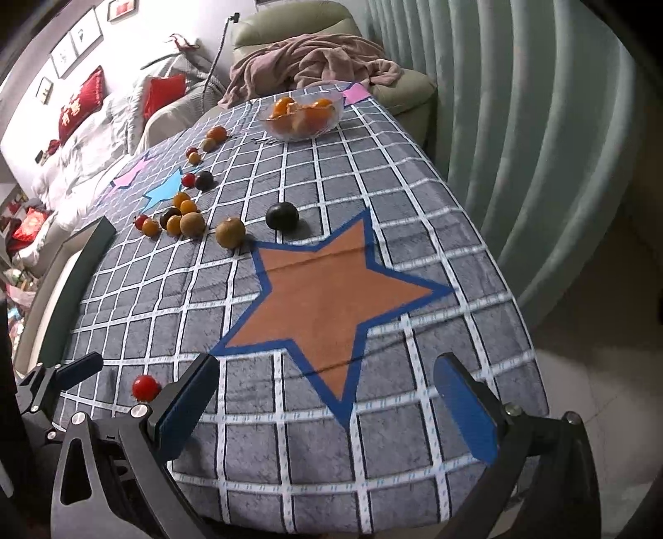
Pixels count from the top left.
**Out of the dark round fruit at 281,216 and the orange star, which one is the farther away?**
dark round fruit

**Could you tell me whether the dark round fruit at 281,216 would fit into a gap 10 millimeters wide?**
nope

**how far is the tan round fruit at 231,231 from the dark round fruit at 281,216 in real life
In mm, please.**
44

